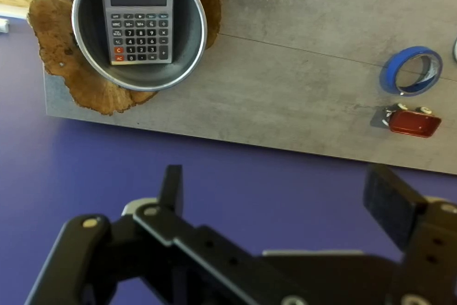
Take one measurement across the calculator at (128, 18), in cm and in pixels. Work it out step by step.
Physical size ≈ 10.0 cm
Endpoints: (105, 18), (172, 18)
Apparent size = 172 - 105 = 67 px
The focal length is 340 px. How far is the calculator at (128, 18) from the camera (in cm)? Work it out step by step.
Distance from the camera = focal length × physical size / apparent size = 340 × 10.0 / 67 = 50.7 cm
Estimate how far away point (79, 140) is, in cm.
65.6
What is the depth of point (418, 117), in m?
0.694
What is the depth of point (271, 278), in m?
0.076
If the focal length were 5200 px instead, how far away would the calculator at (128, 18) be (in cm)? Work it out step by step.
Distance from the camera = focal length × physical size / apparent size = 5200 × 10.0 / 67 = 776.1 cm
